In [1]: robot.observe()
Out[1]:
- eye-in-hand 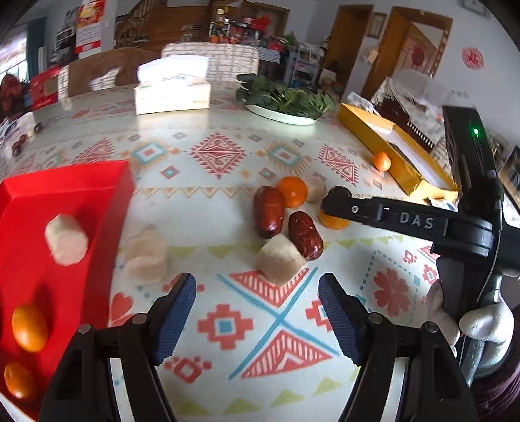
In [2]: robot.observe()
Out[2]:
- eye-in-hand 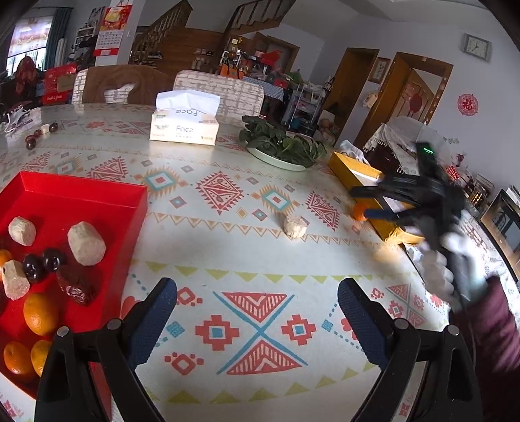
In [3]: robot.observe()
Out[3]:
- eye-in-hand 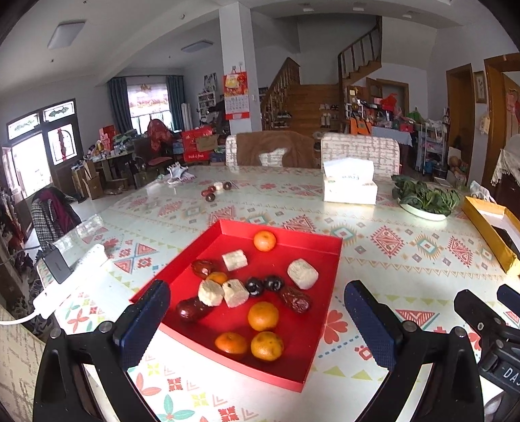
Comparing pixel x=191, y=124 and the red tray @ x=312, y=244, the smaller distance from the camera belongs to the red tray @ x=312, y=244.
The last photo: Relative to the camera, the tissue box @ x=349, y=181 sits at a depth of 0.480m.
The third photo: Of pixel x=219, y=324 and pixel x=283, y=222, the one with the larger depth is pixel x=283, y=222.
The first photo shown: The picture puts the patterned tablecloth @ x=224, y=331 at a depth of 0.123m.
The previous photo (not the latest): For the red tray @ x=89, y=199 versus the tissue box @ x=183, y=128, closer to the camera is the red tray.
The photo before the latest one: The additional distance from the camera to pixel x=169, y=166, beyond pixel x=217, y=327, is 0.163m.
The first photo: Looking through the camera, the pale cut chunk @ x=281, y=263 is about 0.144m away.
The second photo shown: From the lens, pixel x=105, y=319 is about 0.100m away.
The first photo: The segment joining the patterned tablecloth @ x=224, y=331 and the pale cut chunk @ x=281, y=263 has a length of 0.062m.
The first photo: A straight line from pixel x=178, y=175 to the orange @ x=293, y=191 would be 0.125m long.
